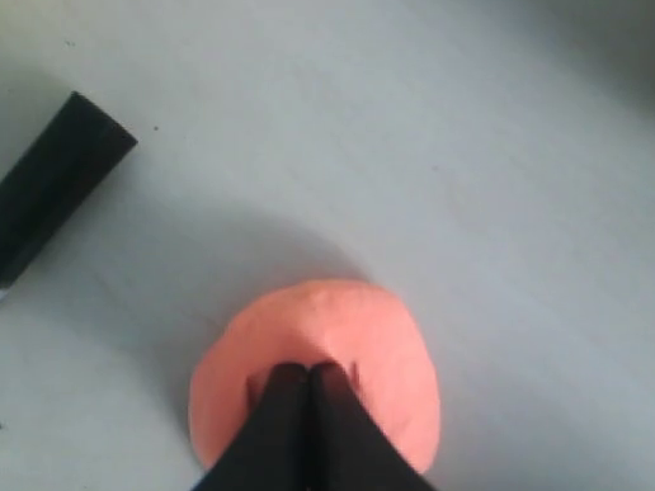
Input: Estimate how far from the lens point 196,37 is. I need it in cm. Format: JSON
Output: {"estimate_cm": 14}
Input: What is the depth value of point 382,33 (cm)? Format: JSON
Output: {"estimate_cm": 14}
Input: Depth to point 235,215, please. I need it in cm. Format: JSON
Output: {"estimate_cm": 14}
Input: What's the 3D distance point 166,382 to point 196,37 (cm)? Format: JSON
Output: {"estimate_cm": 8}
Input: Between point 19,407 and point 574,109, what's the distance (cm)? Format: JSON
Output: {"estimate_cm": 14}
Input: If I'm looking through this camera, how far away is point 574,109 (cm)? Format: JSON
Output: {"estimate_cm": 14}
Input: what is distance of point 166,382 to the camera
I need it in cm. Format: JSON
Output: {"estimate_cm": 14}
